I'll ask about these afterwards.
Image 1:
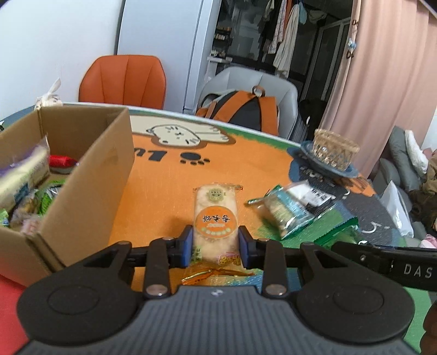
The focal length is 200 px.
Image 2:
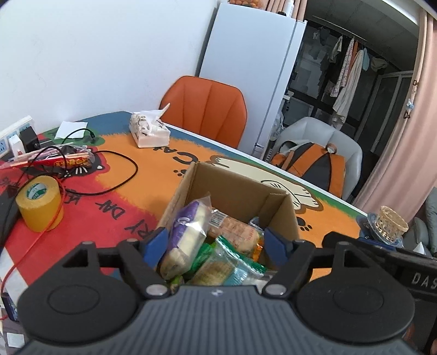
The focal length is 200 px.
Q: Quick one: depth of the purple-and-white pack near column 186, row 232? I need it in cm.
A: 23 centimeters
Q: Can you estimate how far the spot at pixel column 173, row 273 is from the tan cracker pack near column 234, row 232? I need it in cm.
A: 11 centimeters
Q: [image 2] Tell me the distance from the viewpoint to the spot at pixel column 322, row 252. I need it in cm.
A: 9 centimeters
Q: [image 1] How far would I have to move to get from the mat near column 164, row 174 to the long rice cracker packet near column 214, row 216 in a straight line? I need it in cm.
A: 17 centimeters
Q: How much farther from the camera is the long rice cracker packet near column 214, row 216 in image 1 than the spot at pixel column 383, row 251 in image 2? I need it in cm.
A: 6 centimeters
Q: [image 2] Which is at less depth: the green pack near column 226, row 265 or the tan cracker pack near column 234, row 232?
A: The green pack
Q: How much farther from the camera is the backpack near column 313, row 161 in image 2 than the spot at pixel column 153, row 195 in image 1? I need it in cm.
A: 59 centimeters
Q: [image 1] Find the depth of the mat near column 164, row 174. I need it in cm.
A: 30 centimeters
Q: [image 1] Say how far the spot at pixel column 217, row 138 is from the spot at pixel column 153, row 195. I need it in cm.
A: 24 centimeters
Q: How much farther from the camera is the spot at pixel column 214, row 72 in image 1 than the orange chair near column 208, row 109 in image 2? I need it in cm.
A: 55 centimeters
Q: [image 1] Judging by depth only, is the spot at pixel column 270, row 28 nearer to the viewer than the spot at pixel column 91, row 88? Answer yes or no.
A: No
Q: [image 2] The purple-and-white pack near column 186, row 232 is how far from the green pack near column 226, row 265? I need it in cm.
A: 7 centimeters
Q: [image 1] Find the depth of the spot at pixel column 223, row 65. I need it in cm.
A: 217 centimeters
